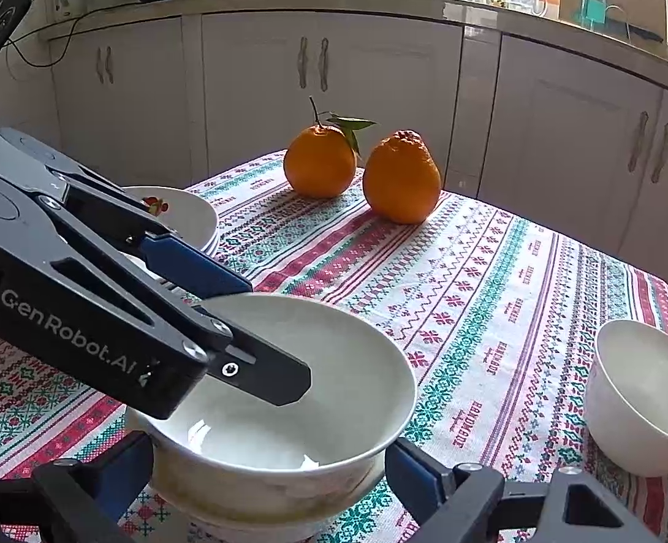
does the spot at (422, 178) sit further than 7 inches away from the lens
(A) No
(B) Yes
B
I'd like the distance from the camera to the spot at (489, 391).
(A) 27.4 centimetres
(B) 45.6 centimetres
A
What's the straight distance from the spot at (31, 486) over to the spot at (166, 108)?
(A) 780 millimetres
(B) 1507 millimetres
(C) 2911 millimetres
B
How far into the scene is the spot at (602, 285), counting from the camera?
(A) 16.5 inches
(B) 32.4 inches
A
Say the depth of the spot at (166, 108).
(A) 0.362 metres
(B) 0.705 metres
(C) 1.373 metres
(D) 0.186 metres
C
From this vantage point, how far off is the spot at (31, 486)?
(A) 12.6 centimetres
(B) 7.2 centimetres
B
